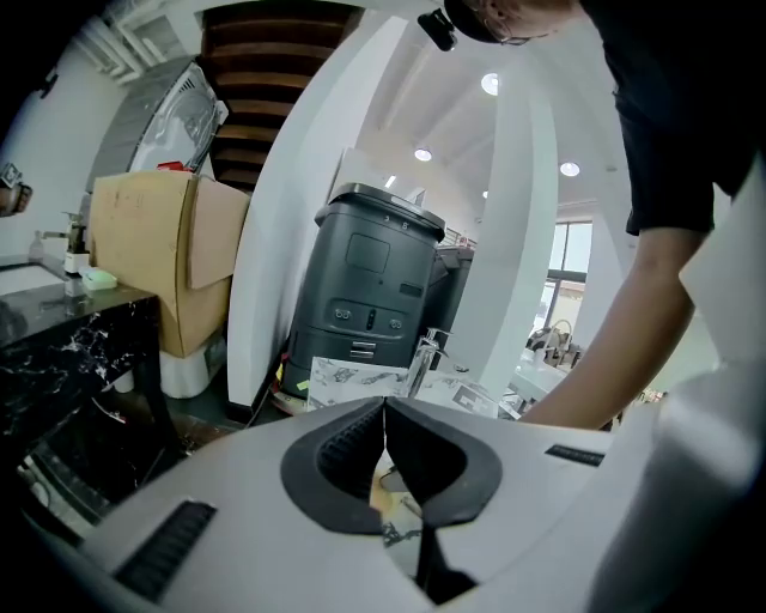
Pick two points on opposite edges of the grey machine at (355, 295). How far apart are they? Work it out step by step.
Real size: about 53.6 cm
Opposite edges: (302, 283), (423, 312)
Size in pixels = sqrt((423 - 302)^2 + (312 - 283)^2) = 124 px
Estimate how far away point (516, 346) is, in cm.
57.8
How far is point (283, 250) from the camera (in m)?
0.686
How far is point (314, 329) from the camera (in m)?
0.682
